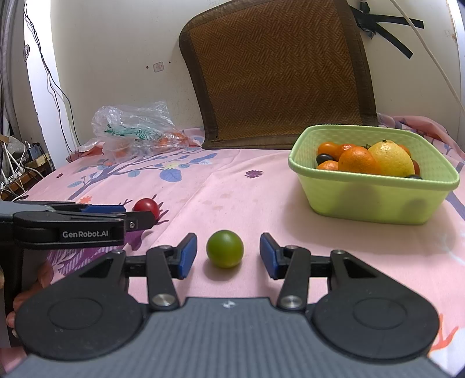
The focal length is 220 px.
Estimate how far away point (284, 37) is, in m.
0.35
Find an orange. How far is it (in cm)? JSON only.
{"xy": [357, 160], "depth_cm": 15.5}
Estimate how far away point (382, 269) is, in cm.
12.2
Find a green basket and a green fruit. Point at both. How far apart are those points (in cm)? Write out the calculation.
Green basket: at (339, 194), depth ≈ 16.3 cm
Green fruit: at (225, 247), depth ≈ 15.1 cm
Offset in the image plane ≈ 10.2 cm
Depth offset = 16.3 − 15.1 = 1.2 cm
Distance = √(offset in the image plane² + depth offset²) = √(10.2² + 1.2²) = 10.3 cm
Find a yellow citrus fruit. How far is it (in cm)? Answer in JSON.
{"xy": [394, 162], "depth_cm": 15.4}
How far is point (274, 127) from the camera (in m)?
0.45
